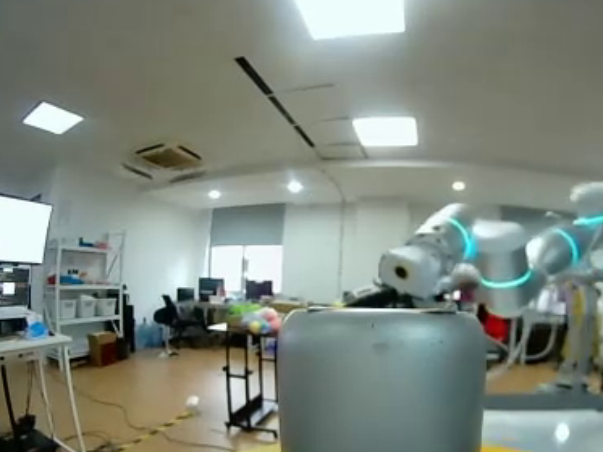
1. depth check: the probe @ (x=382, y=435) beyond pixel (x=314, y=149)? Return a boolean.
false
2. Distance of the probe @ (x=382, y=435) relative to pixel (x=220, y=444)?
2.3 meters
3. Depth check: is pixel (x=489, y=86) in front of pixel (x=219, y=346) from the camera's point of view? Return a boolean.
true
4. Which is nearer to the camera, would you say: pixel (x=573, y=230) or pixel (x=220, y=444)?
pixel (x=573, y=230)
5. Need depth of pixel (x=128, y=423) from the camera.
2.0 meters
